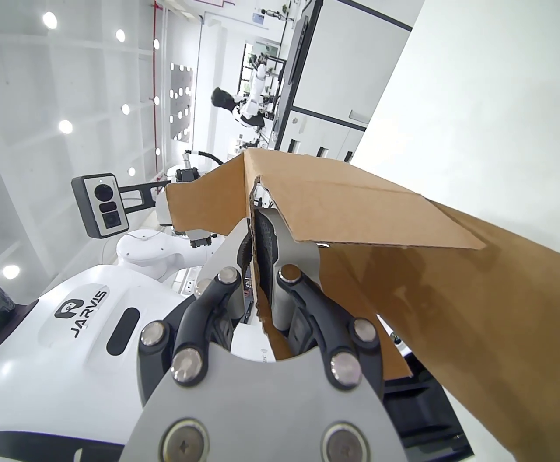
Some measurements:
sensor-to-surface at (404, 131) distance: 0.46 m
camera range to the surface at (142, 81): 5.19 m
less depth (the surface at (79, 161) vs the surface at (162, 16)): the surface at (79, 161)
